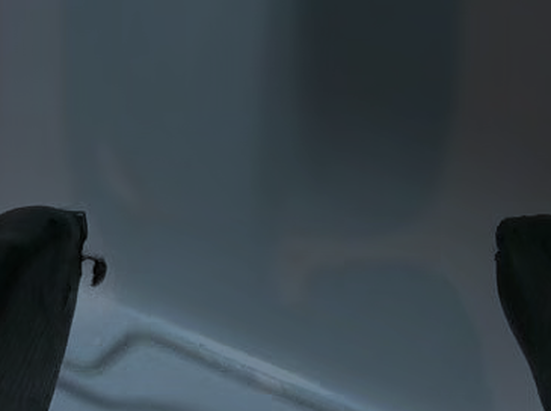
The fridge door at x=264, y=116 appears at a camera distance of 8.2 inches.
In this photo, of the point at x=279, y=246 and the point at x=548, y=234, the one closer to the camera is the point at x=548, y=234.
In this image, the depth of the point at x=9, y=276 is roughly 2.8 inches.
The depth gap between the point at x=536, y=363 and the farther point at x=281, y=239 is 5.1 inches.
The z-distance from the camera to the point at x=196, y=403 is 9.0 inches.
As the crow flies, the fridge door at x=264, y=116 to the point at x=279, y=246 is 1.9 inches.
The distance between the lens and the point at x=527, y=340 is 3.7 inches.
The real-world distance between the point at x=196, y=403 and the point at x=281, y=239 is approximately 2.7 inches.
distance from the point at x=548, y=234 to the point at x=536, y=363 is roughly 0.8 inches
